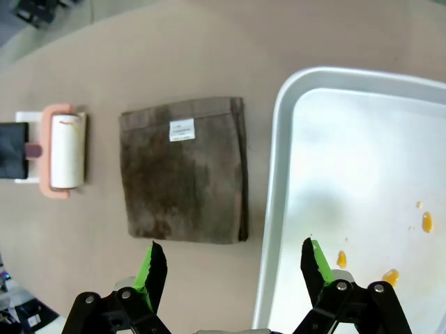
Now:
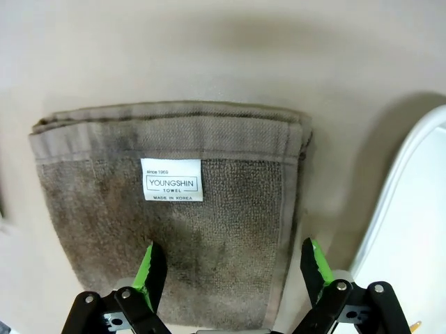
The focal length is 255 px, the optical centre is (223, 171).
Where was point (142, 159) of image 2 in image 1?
[170, 122]
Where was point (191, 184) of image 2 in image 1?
[189, 129]
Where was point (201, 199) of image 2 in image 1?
[194, 137]
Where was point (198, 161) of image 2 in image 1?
[193, 119]
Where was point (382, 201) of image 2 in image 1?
[274, 122]
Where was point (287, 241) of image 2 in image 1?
[239, 162]
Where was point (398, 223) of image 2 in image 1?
[314, 152]
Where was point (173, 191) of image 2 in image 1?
[182, 134]
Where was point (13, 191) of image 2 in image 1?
[99, 158]
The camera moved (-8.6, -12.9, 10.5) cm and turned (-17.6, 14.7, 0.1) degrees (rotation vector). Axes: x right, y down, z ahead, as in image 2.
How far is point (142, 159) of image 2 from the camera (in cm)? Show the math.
Match in image 1: (170, 122)
Lens distortion: small
Without the rotation = (170, 122) rotated by (17.6, -14.7, -0.1) degrees = (84, 22)
Shift in y = 22 - 159 = -137 px
Pixels from centre = 22 - 171 = -149 px
Depth = (focal length * move down - pixels from centre * move ahead) / shift = (255 * (-12.9) - (-149) * 10.5) / (-137) = (-3289.5 - (-1564.5)) / (-137) = -1725 / (-137) = 12.6 cm
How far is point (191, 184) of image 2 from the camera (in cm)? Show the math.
Match in image 1: (189, 129)
Lens distortion: small
Without the rotation = (189, 129) rotated by (17.6, -14.7, -0.1) degrees = (110, 34)
Shift in y = 34 - 184 = -150 px
Pixels from centre = 34 - 171 = -137 px
Depth = (focal length * move down - pixels from centre * move ahead) / shift = (255 * (-12.9) - (-137) * 10.5) / (-150) = (-3289.5 - (-1438.5)) / (-150) = -1851 / (-150) = 12.3 cm
